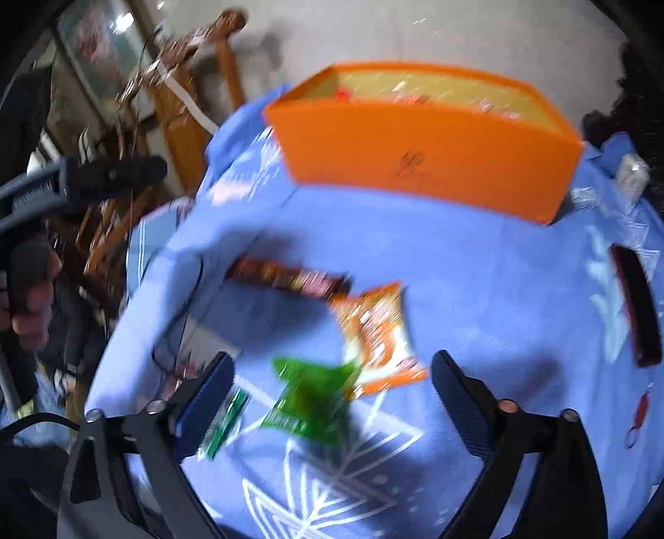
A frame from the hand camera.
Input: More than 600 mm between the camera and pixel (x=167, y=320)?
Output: No.
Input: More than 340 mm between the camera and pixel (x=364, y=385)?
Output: No.
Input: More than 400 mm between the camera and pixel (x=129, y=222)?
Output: Yes.
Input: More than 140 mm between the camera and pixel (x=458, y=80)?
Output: Yes.
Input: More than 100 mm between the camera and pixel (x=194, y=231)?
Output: Yes.
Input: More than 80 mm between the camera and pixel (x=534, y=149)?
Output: Yes.
